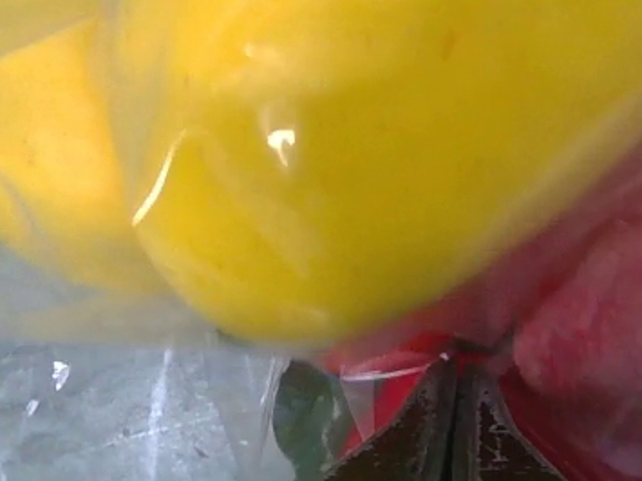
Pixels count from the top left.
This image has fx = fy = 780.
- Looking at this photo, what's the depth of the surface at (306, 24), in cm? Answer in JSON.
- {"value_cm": 8.0}
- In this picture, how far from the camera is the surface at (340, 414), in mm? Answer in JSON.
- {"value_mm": 169}
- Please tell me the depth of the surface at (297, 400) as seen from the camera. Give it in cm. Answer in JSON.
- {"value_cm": 18.0}
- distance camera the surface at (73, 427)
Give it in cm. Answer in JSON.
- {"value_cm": 22.5}
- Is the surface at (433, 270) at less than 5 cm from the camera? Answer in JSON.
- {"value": false}
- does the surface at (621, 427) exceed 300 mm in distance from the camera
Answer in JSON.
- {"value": false}
